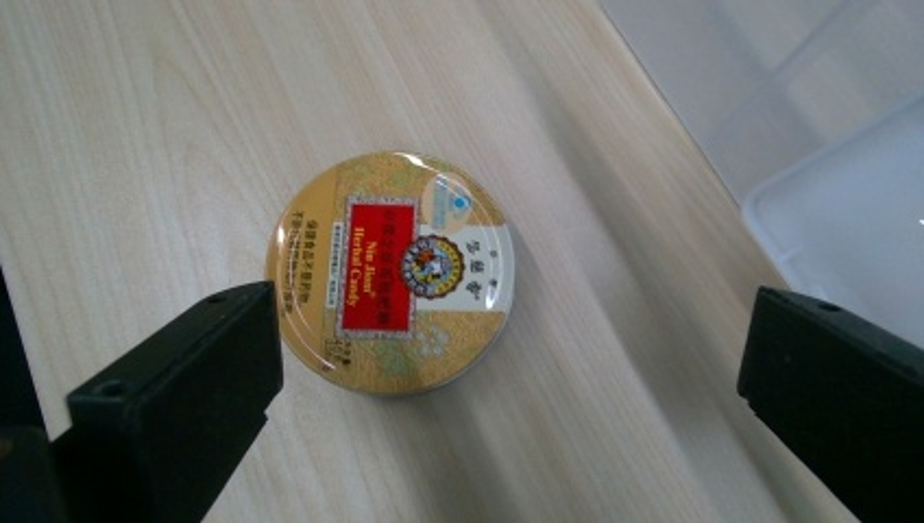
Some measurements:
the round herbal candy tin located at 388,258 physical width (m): 0.07
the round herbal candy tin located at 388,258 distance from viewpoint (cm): 13
